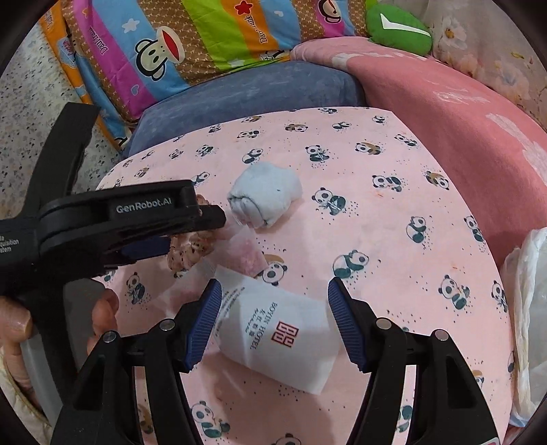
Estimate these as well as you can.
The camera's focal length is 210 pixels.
Q1. Which is at less depth: the spot at (216,342) or the spot at (428,98)?
A1. The spot at (216,342).

Q2. What's the z-distance of the spot at (192,253) from the camera?
A2. 17.0cm.

Q3. Is the camera closer to the spot at (168,152) than to the spot at (214,364)? True or false?
A3. False.

Q4. How far do you reckon the spot at (200,255) is from the spot at (192,253)?
A4. 0.8cm.

Q5. Find the distance between the spot at (200,255) and the camera.
A5. 17.1cm.

Q6. What's the z-distance of the spot at (238,94) from the camera?
A6. 49.0cm.

Q7. Estimate how far the spot at (238,94) lies from the spot at (168,152) in the physical scene.
A7. 28.6cm.

